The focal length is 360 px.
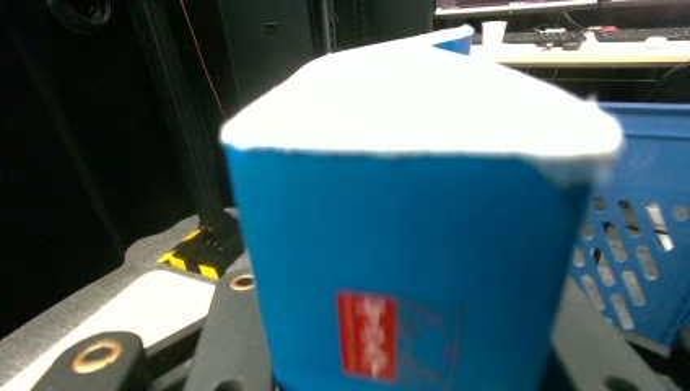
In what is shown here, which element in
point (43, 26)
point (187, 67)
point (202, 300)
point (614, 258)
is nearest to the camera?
point (614, 258)

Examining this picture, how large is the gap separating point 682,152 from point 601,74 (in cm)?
148.9

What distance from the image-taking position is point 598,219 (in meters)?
0.181

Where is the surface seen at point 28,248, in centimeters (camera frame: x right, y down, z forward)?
(-91.6, 15.5, 101.8)

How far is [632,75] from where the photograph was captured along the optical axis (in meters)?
1.284

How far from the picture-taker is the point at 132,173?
1276 mm

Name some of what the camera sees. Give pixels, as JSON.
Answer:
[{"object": "small red label", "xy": [365, 334]}]

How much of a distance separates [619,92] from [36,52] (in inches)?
76.87

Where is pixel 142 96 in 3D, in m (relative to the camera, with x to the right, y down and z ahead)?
(-0.717, -0.348, 1.248)

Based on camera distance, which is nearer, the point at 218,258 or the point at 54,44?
the point at 54,44

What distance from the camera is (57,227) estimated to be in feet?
3.545

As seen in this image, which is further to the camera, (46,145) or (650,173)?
(46,145)

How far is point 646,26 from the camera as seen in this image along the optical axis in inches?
53.20

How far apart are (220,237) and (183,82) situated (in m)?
0.651

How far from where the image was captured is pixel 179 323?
16.08 inches

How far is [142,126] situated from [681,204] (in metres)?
1.440

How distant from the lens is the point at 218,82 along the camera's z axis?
1282mm

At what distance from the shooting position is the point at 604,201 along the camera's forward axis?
0.582 ft
